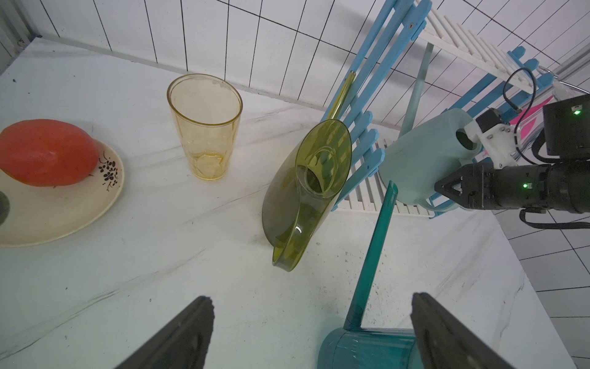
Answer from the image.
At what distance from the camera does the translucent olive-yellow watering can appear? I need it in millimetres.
246 mm
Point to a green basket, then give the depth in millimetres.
I'd need a view that shows the green basket, and this one doesn't.
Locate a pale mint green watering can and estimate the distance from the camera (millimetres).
(x=421, y=160), 393 mm
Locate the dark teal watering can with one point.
(x=373, y=243)
